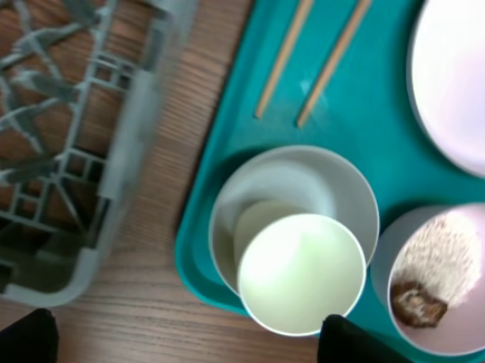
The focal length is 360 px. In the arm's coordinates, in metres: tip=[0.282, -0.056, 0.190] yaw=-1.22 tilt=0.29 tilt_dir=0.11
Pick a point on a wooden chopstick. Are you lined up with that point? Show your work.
Wooden chopstick: pixel (318, 85)
Where the gripper would land: (170, 200)
Gap right in the picture ≈ 0.112 m
Gap up in the picture ≈ 0.090 m
Picture right, in the arm's axes = (cos(yaw), sin(yaw)) = (cos(-1.22), sin(-1.22)) = (0.344, -0.939)
Picture up, in the arm's axes = (-sin(yaw), cos(yaw)) = (0.939, 0.344)
Move = gap right * picture right + gap up * picture up = 0.112 * (0.344, -0.939) + 0.090 * (0.939, 0.344) = (0.123, -0.074) m
New position = tip + move = (0.282, -0.056) + (0.123, -0.074) = (0.405, -0.130) m
Length of the move = sqrt(0.123^2 + (-0.074)^2) = 0.144 m
Lined up (within 0.02 m)? 0.144 >= 0.02, so no
